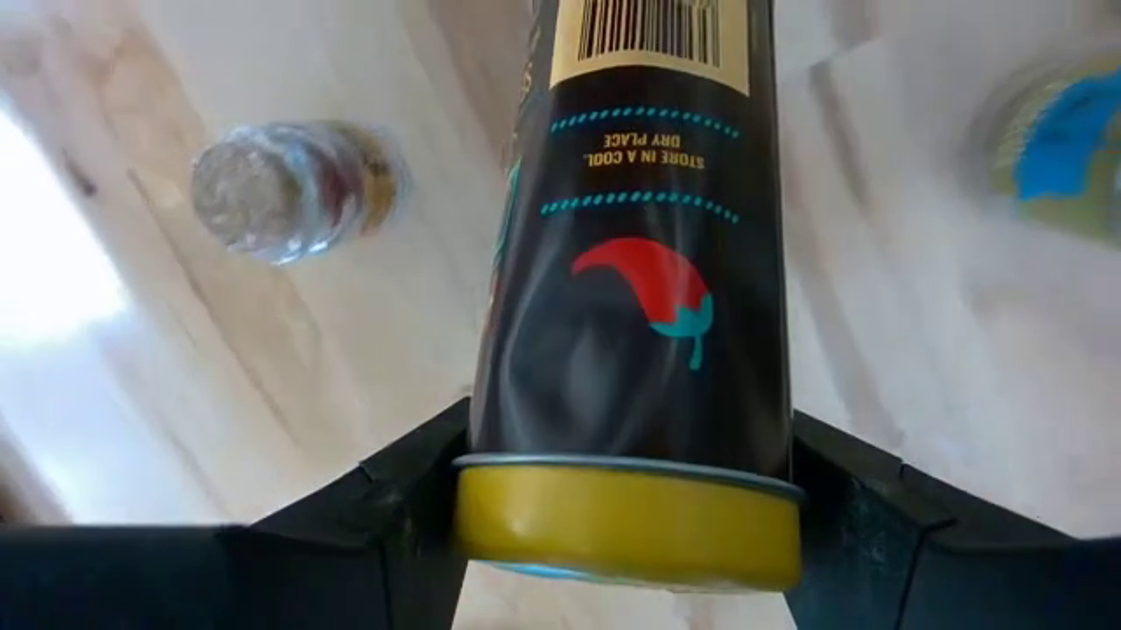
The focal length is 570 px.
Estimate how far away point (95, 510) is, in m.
0.306
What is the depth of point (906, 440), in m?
0.192
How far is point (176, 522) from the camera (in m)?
0.294
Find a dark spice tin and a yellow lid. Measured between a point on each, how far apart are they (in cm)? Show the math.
Dark spice tin: pixel (640, 263), depth ≈ 6.9 cm
Yellow lid: pixel (622, 515), depth ≈ 5.9 cm
Gap in the image plane ≈ 2.7 cm
Depth gap = 6.9 - 5.9 = 1.0 cm
Total distance = √(gap in the image plane² + depth gap²) = √(2.7² + 1.0²) = 2.9 cm
